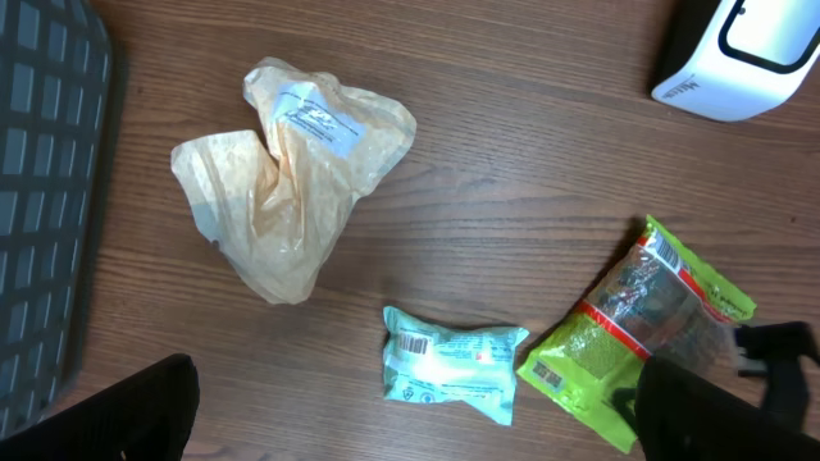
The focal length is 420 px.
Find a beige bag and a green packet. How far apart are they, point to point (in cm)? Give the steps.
Beige bag: at (272, 209), depth ≈ 30.9 cm
Green packet: at (661, 309), depth ≈ 36.1 cm
Offset across the image ≈ 33.3 cm
Depth offset = 36.1 − 30.9 = 5.2 cm
Distance = √(offset across the image² + depth offset²) = √(33.3² + 5.2²) = 33.7 cm
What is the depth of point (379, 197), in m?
0.370
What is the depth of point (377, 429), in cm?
38.4
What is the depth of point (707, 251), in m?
0.392
